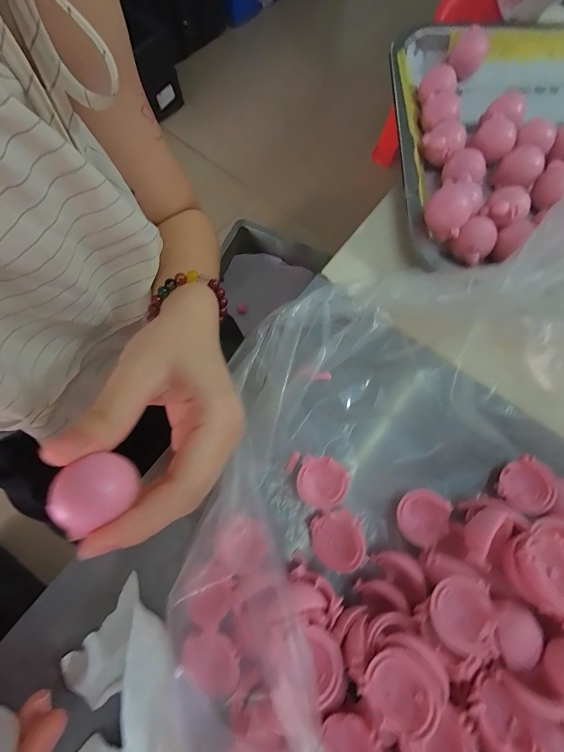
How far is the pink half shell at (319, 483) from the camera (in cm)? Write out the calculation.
Edge pixels: (322, 456), (322, 511)
Real size ~ 3.3 cm
Apparent size = 511 - 456 = 55 px
Focal length ~ 330 px
Depth = focal length * real size / apparent size = 330 * 3.3 / 55 = 19.8 cm
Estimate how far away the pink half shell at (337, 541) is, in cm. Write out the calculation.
Edge pixels: (342, 508), (342, 574)
Real size ~ 3.6 cm
Apparent size = 574 - 508 = 66 px
Depth = focal length * real size / apparent size = 330 * 3.6 / 66 = 18.0 cm
